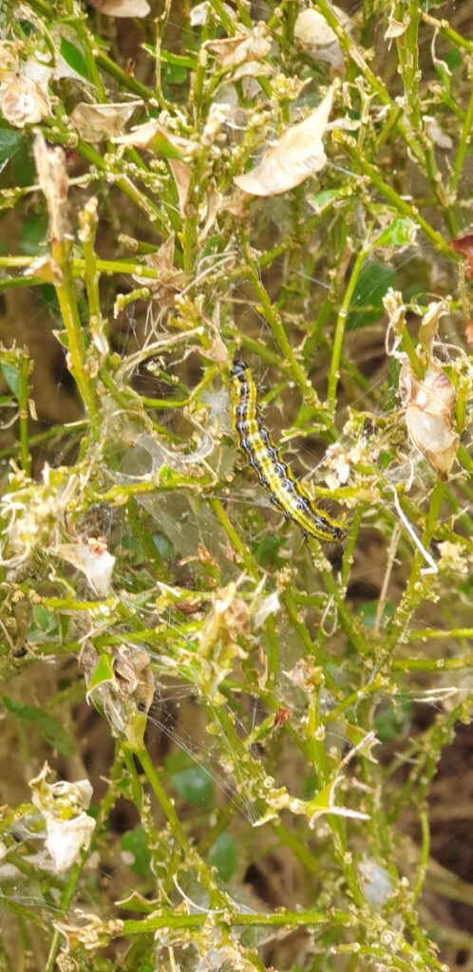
The caterpillar body segment @ (274, 461) or the curled dead leaf @ (430, 415), which one's closer?
Options: the caterpillar body segment | the curled dead leaf
Answer: the curled dead leaf
What's the depth to the white papery leaf husk @ (291, 156)?
Options: 23.2 cm | 12.8 cm | 42.3 cm
Answer: 23.2 cm
Let me know the length of the white papery leaf husk @ (291, 156).
Options: 8.0 cm | 2.1 cm | 4.1 cm
Answer: 2.1 cm
